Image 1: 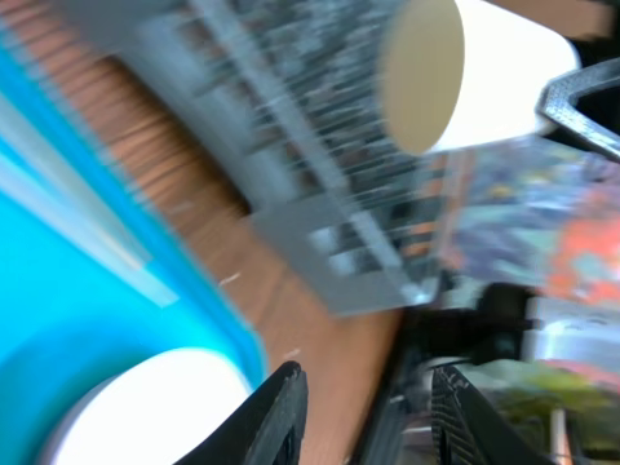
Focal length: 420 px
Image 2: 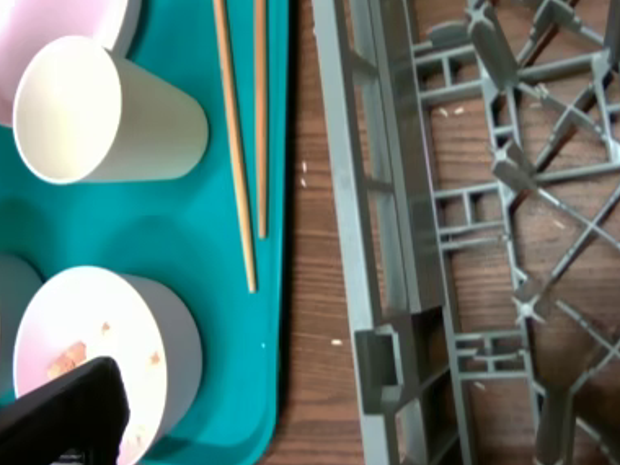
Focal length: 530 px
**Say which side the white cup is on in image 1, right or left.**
Right

